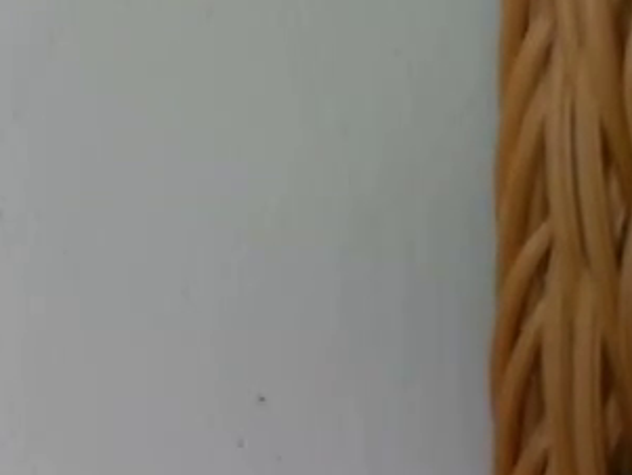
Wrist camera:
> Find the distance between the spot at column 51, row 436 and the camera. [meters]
0.163 m
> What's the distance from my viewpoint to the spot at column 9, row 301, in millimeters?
160 mm
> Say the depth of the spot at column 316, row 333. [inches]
7.1 in
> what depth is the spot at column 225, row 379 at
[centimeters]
17.5 cm
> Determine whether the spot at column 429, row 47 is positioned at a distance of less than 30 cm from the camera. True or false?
true
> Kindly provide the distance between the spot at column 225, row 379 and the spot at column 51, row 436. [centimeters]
2.5 cm
